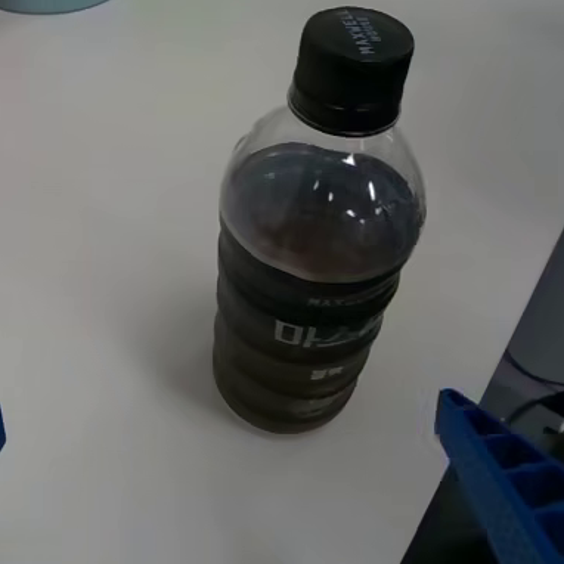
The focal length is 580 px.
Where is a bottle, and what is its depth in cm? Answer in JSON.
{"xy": [316, 245], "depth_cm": 17.6}
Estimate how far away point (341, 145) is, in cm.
16.4
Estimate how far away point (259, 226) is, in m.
0.181
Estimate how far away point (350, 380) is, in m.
0.248
